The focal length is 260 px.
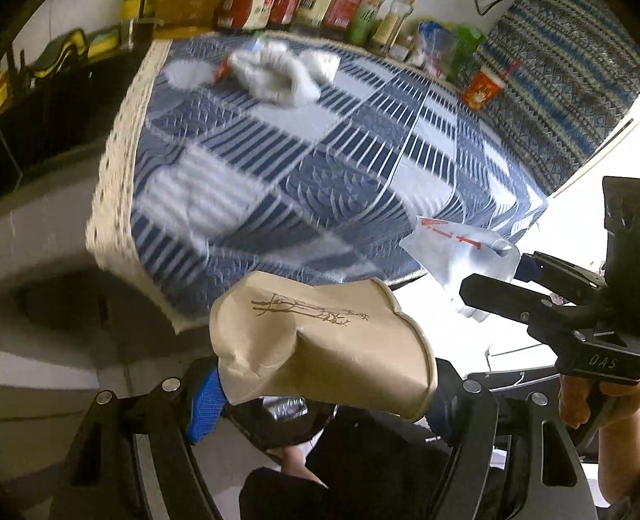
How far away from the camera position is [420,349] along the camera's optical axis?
83mm

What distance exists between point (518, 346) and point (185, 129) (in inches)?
67.03

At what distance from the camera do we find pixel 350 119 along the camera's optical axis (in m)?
0.256

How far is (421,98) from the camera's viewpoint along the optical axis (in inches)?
15.14

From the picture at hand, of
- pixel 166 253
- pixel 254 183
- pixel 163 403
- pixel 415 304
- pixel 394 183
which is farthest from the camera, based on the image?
pixel 415 304

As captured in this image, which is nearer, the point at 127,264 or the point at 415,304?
the point at 127,264

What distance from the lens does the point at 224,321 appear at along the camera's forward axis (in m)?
0.087

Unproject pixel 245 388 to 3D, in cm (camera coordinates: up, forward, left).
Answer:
(-4.5, 7.9, 2.6)

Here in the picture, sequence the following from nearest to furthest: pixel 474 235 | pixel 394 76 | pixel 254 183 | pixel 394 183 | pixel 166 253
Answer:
pixel 474 235
pixel 166 253
pixel 254 183
pixel 394 183
pixel 394 76

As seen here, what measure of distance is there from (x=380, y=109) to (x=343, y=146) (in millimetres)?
132

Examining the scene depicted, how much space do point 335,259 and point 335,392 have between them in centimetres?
23.4

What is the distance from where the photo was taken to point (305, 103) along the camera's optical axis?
241 millimetres

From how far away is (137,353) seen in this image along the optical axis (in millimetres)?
721

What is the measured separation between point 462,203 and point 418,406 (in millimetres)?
271

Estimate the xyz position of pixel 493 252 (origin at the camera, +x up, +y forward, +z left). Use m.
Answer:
(0.005, 0.119, -0.096)

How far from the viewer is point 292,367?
0.081 metres

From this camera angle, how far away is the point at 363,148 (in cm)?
23.7

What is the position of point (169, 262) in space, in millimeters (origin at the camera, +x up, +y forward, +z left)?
(-1, 159, 106)

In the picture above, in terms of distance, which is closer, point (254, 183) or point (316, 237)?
point (254, 183)

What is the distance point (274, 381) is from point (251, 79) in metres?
0.257

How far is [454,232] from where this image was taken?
0.139 m

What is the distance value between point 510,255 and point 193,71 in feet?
1.176

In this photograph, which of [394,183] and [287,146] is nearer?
[287,146]
